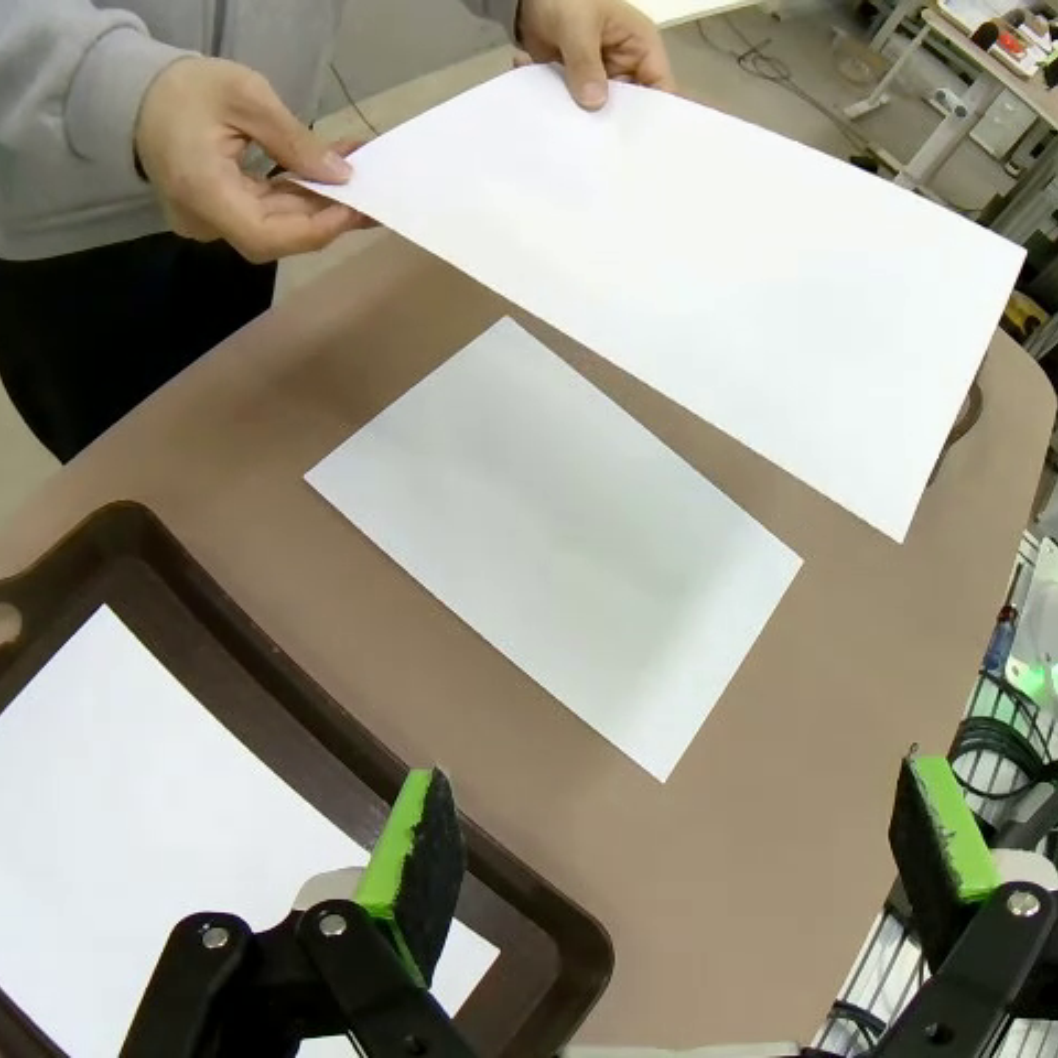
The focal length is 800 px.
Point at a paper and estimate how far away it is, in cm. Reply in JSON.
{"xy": [609, 571], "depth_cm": 52.9}
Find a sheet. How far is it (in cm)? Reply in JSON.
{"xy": [776, 287], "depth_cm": 33.2}
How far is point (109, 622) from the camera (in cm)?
37.7
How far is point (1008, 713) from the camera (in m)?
0.82
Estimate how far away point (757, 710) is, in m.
0.53
